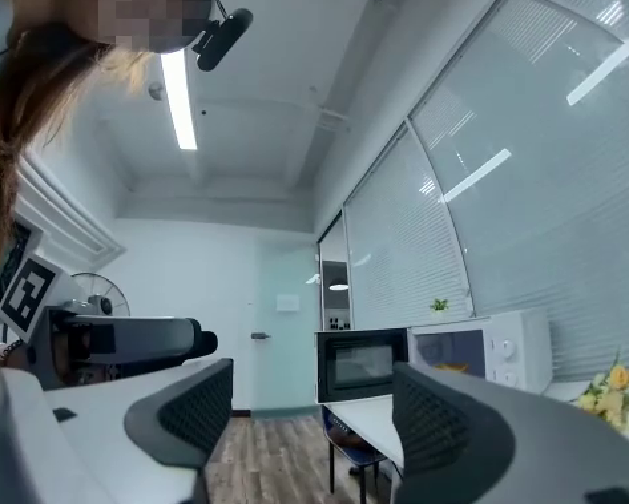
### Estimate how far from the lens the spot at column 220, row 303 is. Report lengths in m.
Approximately 2.25 m.

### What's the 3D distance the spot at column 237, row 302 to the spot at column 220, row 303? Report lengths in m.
Approximately 0.21 m.

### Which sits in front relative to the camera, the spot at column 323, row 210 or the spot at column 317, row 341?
The spot at column 317, row 341.

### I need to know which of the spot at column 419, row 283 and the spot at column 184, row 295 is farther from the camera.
The spot at column 184, row 295.

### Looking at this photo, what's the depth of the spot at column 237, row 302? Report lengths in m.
Approximately 2.31 m.

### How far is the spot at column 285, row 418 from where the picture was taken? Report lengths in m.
Approximately 1.90 m.

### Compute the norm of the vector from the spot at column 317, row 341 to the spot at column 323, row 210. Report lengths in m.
Approximately 2.18 m.

